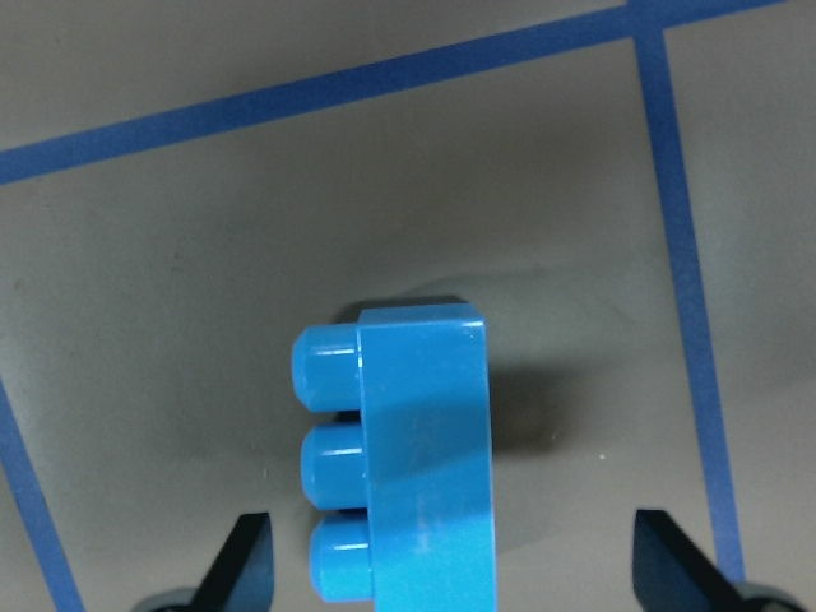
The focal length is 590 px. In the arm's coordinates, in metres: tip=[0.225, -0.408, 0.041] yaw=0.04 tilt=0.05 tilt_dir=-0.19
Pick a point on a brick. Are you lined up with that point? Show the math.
Brick: pixel (408, 458)
Spot straight below the gripper: (449, 490)
Offset right in the image ≈ -0.013 m
Offset up in the image ≈ 0.011 m
Image right, in the arm's axes = (cos(yaw), sin(yaw)) = (cos(0.04), sin(0.04)) = (0.999, 0.040)
Image up, in the arm's axes = (-sin(yaw), cos(yaw)) = (-0.040, 0.999)
Move = offset right × image right + offset up × image up = -0.013 × (0.999, 0.040) + 0.011 × (-0.040, 0.999) = (-0.013, 0.010) m
Goal = tip + move = (0.225, -0.408) + (-0.013, 0.010) = (0.212, -0.398) m
Distance to move = √((-0.013)² + 0.010²) = 0.016 m
Lined up (within 0.02 m)? 0.016 < 0.02, so yes
